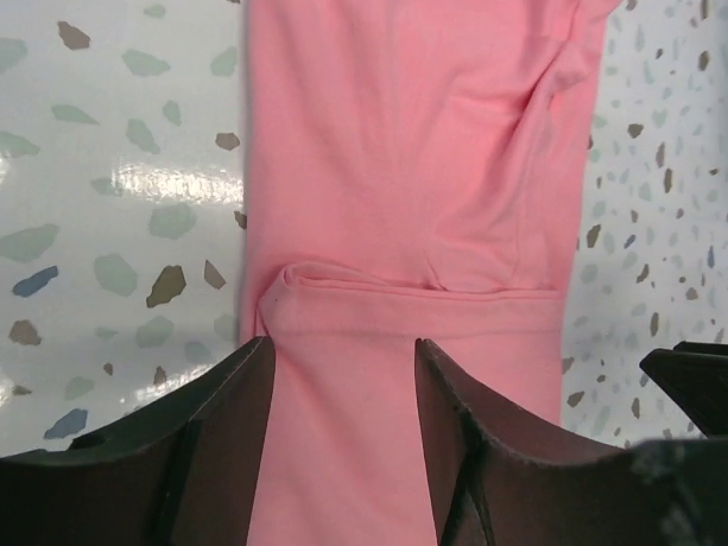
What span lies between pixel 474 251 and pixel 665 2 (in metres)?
0.272

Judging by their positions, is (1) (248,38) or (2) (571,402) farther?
(2) (571,402)

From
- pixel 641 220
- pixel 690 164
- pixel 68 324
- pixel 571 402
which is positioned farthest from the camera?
pixel 690 164

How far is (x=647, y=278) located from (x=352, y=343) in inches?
10.84

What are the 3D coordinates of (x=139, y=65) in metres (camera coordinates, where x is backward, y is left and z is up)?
(-0.185, 0.090, 0.083)

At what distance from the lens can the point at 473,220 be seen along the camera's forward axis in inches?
10.84

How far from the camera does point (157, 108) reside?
7.45 inches

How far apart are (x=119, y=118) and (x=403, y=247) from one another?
145 millimetres

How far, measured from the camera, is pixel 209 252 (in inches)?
8.03

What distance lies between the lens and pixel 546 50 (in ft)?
0.969

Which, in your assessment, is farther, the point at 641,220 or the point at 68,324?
the point at 641,220

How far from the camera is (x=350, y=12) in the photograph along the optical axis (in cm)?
22.7

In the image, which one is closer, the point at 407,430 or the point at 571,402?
the point at 407,430

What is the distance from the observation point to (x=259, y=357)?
0.411 ft

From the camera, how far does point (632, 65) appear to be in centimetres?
34.1

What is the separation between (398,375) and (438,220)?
90 mm

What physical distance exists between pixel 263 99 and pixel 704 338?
1.463 feet

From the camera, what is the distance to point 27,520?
0.147 feet

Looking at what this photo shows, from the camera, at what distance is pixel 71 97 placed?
0.574 ft

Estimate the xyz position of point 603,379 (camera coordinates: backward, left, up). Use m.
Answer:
(-0.353, -0.185, -0.082)

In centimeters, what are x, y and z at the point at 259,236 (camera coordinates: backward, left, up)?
(-21.4, 4.8, 1.7)

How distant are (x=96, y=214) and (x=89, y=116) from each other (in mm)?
37

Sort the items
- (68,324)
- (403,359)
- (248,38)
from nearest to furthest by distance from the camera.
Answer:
(68,324), (248,38), (403,359)
